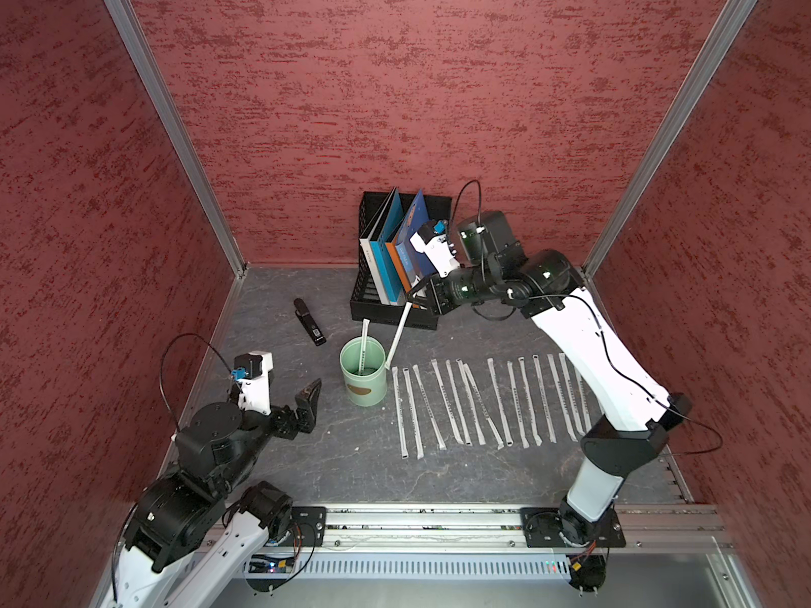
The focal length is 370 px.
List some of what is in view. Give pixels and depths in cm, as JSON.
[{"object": "green cup", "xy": [367, 389], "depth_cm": 85.9}, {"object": "fourteenth wrapped straw", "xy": [417, 444], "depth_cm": 86.1}, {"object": "thirteenth wrapped straw", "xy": [439, 437], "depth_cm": 87.3}, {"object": "seventeenth wrapped straw", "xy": [366, 323], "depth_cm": 85.4}, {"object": "fifteenth wrapped straw", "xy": [402, 435], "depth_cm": 87.8}, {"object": "aluminium front rail", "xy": [351, 528], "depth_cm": 76.6}]
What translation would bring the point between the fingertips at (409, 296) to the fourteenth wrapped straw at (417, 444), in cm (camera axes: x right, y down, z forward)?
2.4, 34.5, 19.1
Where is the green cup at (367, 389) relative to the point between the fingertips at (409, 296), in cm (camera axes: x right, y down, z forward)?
-9.4, 21.6, 18.9
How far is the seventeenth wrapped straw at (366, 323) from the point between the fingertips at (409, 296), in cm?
21.5
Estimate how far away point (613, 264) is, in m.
1.15
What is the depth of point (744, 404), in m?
0.71
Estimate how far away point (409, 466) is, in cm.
83.4
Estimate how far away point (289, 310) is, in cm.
111.2
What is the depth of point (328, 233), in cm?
116.7
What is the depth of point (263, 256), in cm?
124.8
